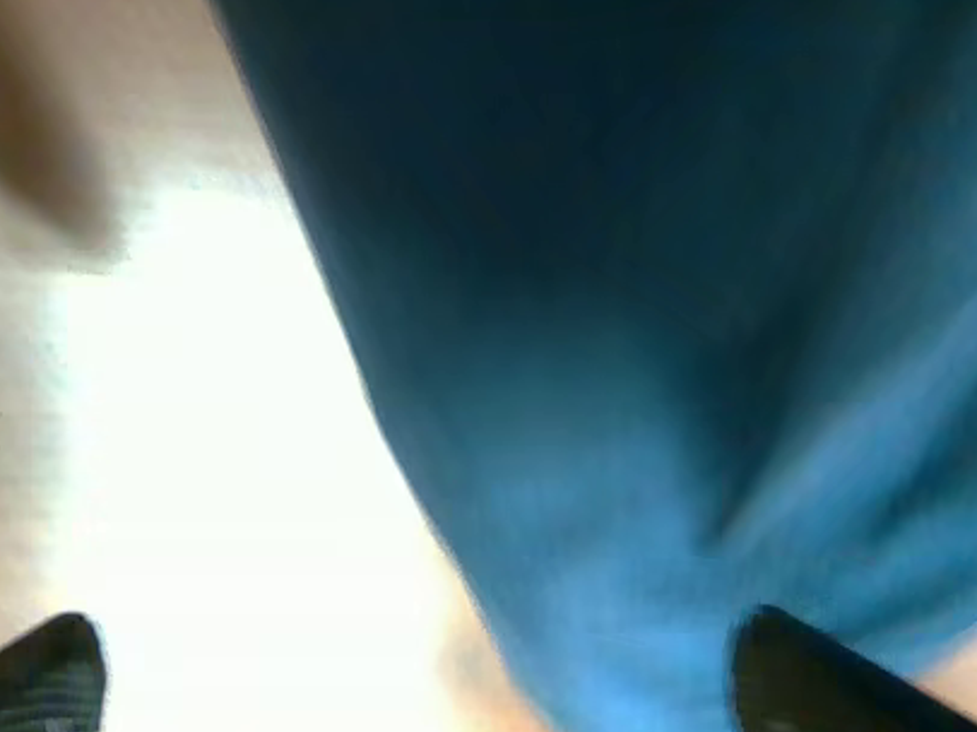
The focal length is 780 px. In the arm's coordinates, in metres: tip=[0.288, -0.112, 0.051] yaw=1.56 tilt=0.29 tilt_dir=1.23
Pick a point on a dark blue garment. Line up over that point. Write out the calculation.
Dark blue garment: at (737, 191)
Going straight down, the gripper lands at: (321, 378)
Offset right in the picture ≈ 0.081 m
Offset up in the picture ≈ 0.032 m
Picture right, in the arm's axes = (cos(yaw), sin(yaw)) = (cos(1.56), sin(1.56)) = (0.011, 1.000)
Picture up, in the arm's axes = (-sin(yaw), cos(yaw)) = (-1.000, 0.011)
Move = offset right * picture right + offset up * picture up = 0.081 * (0.011, 1.000) + 0.032 * (-1.000, 0.011) = (-0.031, 0.081) m
Target = tip + move = (0.288, -0.112) + (-0.031, 0.081) = (0.257, -0.031) m
Length of the move = sqrt((-0.031)^2 + 0.081^2) = 0.087 m
Already lined up (within 0.02 m)? 0.087 >= 0.02, so no
